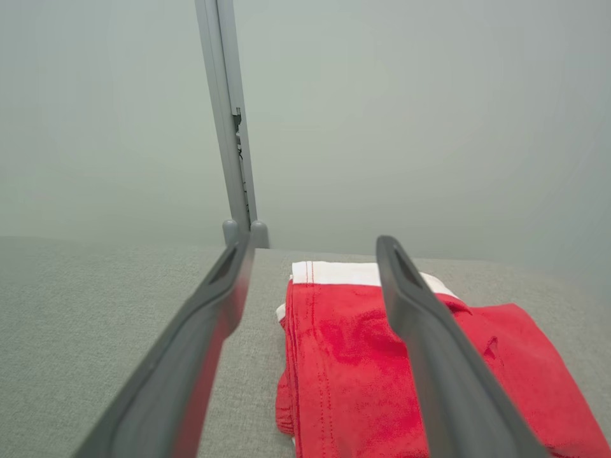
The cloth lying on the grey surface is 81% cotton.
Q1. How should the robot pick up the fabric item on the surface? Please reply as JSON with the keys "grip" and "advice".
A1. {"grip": "pinch", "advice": "Pinch a fold or edge of the soft fabric and lift slowly so it doesn't slip out."}

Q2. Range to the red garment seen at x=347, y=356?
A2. 205 mm

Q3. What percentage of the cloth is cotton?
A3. The cloth is 81% cotton.

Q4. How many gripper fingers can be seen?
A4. Two

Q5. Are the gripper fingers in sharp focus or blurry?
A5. Blurry

